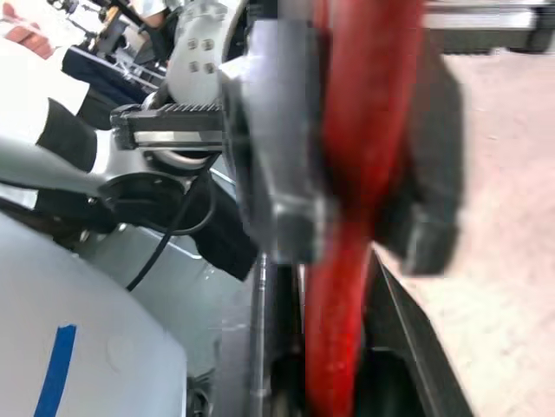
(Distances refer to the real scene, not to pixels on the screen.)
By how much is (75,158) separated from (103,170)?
0.069ft

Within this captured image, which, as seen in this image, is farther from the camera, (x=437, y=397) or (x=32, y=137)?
(x=32, y=137)

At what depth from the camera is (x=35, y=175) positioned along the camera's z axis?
0.24m

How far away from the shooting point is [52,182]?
0.826ft

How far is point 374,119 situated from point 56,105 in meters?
0.27

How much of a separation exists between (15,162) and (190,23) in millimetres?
159

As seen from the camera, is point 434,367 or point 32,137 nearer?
point 434,367

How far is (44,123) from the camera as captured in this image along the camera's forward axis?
0.746 ft

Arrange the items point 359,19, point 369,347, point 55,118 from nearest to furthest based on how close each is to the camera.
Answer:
point 359,19 < point 369,347 < point 55,118

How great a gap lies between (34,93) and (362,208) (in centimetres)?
26.5

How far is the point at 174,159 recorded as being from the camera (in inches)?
9.93

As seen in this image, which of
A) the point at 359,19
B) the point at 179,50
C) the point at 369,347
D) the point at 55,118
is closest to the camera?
the point at 359,19

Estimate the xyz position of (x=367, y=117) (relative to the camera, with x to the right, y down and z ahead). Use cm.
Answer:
(1.2, -1.1, 4.4)

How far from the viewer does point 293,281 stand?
70 mm

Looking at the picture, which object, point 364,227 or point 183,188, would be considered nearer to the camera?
point 364,227

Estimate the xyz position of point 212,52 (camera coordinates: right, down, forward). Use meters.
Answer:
(-0.028, -0.072, 0.160)

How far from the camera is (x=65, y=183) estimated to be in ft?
0.84

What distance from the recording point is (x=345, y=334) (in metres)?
0.05

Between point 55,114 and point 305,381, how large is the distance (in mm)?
253

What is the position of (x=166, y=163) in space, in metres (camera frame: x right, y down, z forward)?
(-0.079, -0.033, 0.260)

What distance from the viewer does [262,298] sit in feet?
0.22

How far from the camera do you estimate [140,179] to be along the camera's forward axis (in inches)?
10.38
